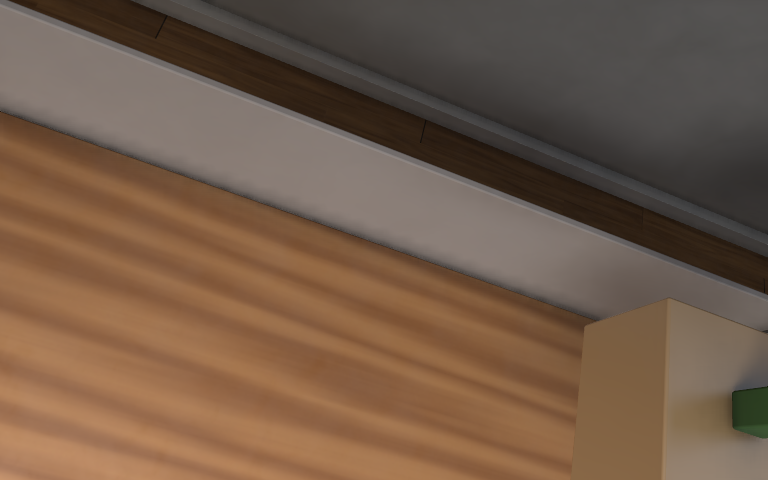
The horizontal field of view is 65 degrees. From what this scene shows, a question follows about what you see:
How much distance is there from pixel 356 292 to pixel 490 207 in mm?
184

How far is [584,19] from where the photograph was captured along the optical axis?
215.8 cm

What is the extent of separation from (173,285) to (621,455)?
43.2 centimetres

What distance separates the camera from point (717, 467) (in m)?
0.355

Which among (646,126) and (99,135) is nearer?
(99,135)

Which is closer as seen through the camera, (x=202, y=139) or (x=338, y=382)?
(x=202, y=139)

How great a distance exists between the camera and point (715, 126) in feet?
8.180

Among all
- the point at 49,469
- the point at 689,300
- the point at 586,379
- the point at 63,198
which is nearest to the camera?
the point at 586,379

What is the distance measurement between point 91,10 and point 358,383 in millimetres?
2408

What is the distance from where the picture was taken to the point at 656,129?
2590 millimetres

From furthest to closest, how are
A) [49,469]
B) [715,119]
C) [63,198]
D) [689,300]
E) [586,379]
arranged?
1. [715,119]
2. [689,300]
3. [63,198]
4. [49,469]
5. [586,379]

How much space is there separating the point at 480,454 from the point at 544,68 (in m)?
2.065

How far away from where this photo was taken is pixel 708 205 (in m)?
3.002

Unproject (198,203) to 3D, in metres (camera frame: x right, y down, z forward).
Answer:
(-0.196, -0.039, 0.639)

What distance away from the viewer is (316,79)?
2.677 m

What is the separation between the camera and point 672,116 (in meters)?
2.497

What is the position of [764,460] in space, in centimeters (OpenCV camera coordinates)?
(23.1, 13.4, 36.8)

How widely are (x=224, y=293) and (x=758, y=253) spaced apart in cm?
333.8

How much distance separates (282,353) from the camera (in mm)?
614

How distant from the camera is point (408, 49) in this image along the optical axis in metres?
2.494

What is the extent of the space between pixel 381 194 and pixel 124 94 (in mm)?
247

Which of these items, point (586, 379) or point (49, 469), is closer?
point (586, 379)

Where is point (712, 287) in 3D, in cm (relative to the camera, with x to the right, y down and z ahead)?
(33.0, 4.8, 60.7)
